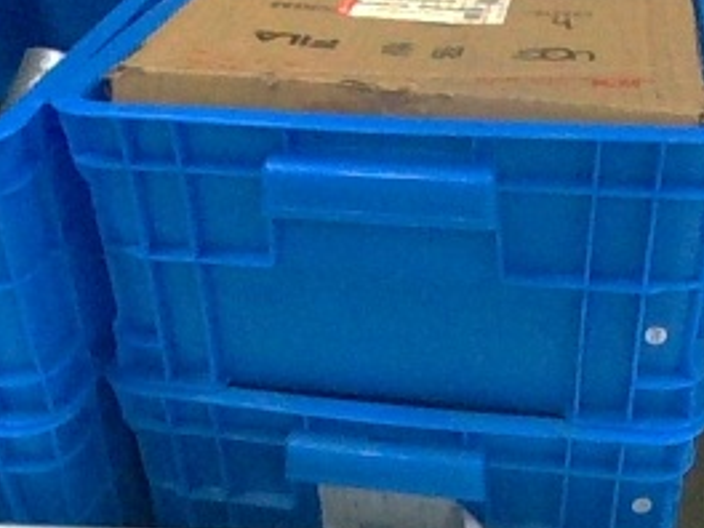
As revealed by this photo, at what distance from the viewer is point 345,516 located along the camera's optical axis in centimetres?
59.1

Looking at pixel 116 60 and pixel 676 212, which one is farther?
pixel 116 60

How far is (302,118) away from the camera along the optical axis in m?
0.476

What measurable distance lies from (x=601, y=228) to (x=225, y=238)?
0.176 meters

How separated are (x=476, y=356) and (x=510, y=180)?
0.322 ft

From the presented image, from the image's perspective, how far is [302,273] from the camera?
0.517m

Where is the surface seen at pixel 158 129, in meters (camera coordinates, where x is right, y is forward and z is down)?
(-0.088, 0.491, -0.060)

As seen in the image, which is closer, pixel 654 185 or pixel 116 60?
pixel 654 185

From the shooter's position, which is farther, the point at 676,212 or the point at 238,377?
the point at 238,377

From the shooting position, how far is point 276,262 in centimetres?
51.6

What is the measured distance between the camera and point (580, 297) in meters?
0.496

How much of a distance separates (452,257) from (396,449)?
11.2 cm

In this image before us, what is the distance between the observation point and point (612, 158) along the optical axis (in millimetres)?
458

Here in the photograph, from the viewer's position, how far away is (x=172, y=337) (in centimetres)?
55.4

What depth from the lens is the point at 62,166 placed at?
0.534m

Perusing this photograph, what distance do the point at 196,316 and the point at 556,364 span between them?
18.2 cm

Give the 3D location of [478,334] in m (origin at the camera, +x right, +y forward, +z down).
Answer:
(0.061, 0.517, 0.035)

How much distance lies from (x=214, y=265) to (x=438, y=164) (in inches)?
5.00

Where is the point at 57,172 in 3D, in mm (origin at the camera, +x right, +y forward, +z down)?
(-144, 528, -44)

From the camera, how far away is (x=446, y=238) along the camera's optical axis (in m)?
0.491

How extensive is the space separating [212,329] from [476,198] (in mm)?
160
